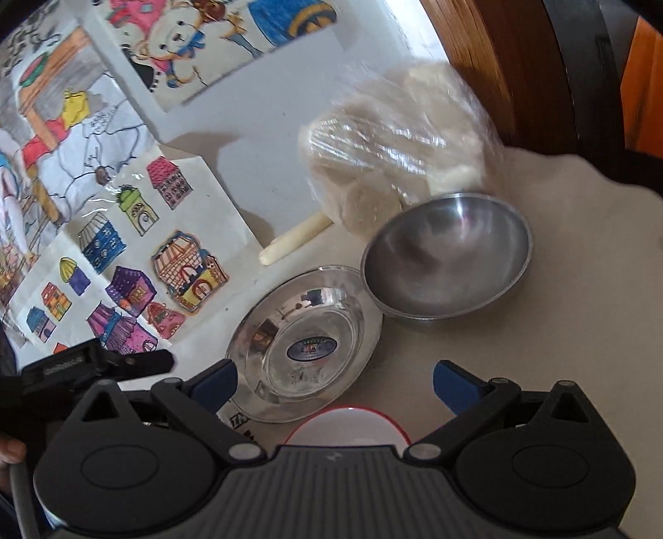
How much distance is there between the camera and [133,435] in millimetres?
52

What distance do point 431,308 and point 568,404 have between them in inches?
5.33

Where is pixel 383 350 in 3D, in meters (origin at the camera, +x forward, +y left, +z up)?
(0.231, -0.037, -0.048)

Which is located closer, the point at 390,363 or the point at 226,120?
the point at 390,363

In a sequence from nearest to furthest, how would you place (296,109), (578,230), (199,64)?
(578,230) < (199,64) < (296,109)

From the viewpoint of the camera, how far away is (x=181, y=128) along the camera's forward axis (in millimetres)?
286

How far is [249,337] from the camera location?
29.5 centimetres

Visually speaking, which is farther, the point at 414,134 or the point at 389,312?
the point at 414,134

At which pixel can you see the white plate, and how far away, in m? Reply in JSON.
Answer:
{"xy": [348, 425], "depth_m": 0.166}

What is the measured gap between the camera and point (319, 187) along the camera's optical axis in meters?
0.30

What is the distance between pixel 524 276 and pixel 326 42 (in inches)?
14.28

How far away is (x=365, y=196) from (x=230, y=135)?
18.0 centimetres

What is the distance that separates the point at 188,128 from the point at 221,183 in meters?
0.08

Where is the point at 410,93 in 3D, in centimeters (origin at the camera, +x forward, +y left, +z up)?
(22.9, -6.7, 17.3)

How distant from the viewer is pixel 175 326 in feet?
1.26

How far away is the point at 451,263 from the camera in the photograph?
8.73 inches

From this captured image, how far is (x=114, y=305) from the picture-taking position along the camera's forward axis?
0.33 m

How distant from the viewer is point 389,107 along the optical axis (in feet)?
0.76
